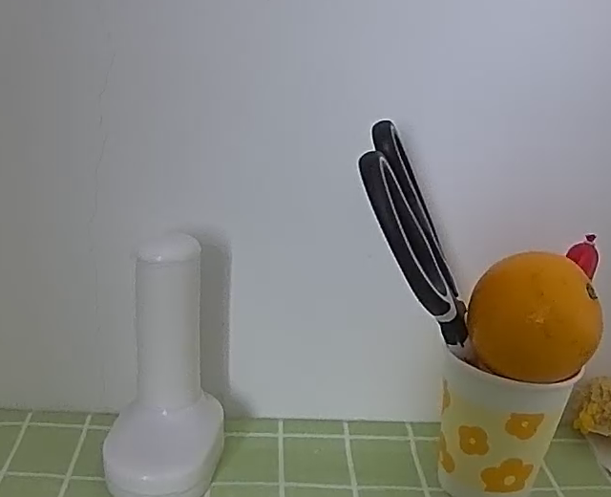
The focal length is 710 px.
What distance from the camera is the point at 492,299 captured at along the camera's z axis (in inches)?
12.20

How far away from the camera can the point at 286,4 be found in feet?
1.124

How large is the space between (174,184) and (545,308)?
0.643ft

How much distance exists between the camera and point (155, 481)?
32.4 cm

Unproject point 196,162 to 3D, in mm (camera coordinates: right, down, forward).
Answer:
(-57, -45, 366)

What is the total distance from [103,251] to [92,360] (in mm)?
66

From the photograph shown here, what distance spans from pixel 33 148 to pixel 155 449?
168 mm

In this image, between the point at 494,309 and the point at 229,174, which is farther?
the point at 229,174

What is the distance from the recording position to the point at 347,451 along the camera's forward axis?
384 millimetres

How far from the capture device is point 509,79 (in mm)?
355

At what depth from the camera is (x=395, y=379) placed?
1.337 feet

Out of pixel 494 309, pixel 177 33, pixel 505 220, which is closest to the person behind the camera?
pixel 494 309

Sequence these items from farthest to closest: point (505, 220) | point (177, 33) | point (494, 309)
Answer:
point (505, 220) → point (177, 33) → point (494, 309)

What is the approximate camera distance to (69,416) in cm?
40.1

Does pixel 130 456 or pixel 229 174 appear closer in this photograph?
pixel 130 456

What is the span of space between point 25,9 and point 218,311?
0.196m

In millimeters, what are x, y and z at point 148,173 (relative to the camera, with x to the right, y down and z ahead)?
(-82, -40, 367)

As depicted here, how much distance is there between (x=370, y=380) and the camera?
407mm

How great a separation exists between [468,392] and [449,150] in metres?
0.126

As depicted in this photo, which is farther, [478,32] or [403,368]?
[403,368]

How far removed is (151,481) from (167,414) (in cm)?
4.0

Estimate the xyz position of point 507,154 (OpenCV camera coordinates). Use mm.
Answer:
(105, -52, 367)

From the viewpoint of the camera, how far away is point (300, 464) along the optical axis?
37.1 centimetres
